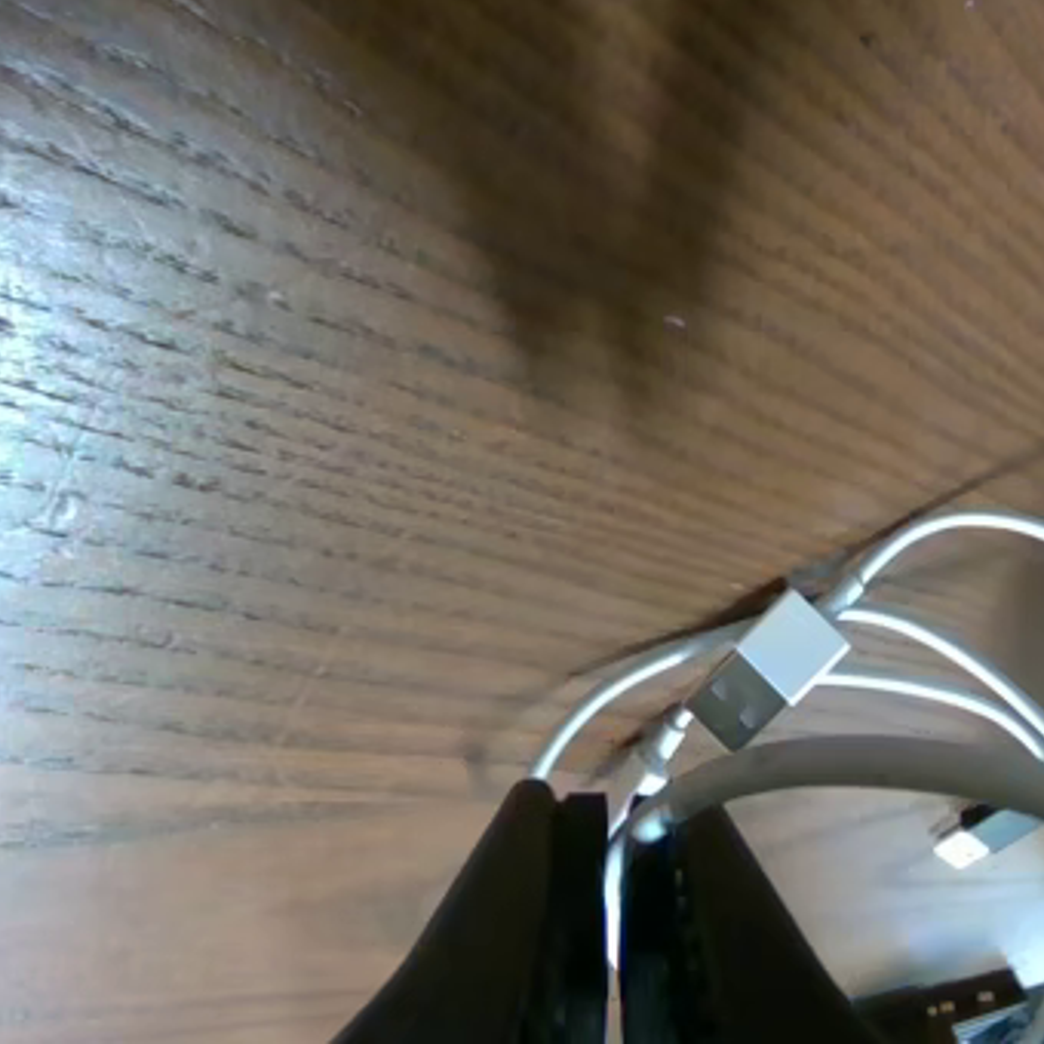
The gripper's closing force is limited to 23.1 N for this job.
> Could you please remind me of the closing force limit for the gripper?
23.1 N
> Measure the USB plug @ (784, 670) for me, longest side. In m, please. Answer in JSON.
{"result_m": 0.03}
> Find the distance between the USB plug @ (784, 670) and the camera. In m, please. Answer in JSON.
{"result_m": 0.16}
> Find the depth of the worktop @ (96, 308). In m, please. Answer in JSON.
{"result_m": 0.08}
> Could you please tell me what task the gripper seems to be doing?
Handling a white cable
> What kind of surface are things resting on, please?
They are resting on a brown surface with a visible wood grain.
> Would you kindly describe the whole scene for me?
A dark gripper reaches in from the bottom edge, with white cables at and around its jaws. Silver connectors are visible among the cables on the right, and part of a dark object shows in the bottom right corner. The rest of the view is mostly a bare brown wood-grain surface with a bright glare on the left.
